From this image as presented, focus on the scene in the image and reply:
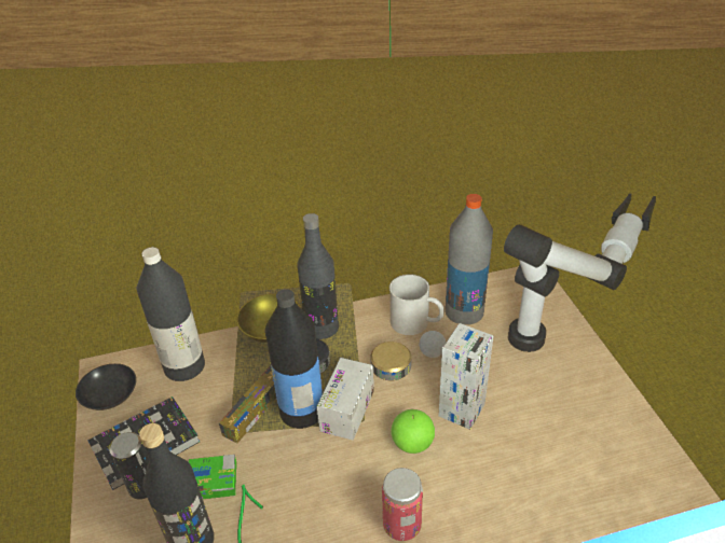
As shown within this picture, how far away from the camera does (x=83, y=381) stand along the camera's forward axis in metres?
1.420

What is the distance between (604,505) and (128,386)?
0.944 metres

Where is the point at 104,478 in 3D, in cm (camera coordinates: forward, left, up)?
(127.4, 47.5, -38.2)

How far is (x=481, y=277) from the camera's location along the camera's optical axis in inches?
57.52

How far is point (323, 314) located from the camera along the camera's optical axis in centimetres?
147.5

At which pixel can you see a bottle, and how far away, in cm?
(293, 362), 122.0 cm

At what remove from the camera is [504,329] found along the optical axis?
1529 mm

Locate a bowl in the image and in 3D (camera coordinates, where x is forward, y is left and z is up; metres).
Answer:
(106, 387), at (1.436, 0.530, -0.240)

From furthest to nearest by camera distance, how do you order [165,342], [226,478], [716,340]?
1. [716,340]
2. [165,342]
3. [226,478]

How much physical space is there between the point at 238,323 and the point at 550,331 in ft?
2.236

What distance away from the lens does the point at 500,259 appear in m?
2.762

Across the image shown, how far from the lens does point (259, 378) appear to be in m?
1.389

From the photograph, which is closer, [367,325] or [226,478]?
[226,478]

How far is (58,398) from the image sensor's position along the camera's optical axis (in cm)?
229.6

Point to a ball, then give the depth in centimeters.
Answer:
(432, 344), 143.5 centimeters

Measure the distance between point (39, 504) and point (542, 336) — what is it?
1.512m

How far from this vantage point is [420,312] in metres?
1.489

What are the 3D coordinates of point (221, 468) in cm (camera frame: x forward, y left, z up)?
(125.2, 25.4, -35.6)

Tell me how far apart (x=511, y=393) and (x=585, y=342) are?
0.226m

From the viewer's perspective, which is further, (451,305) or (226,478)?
(451,305)
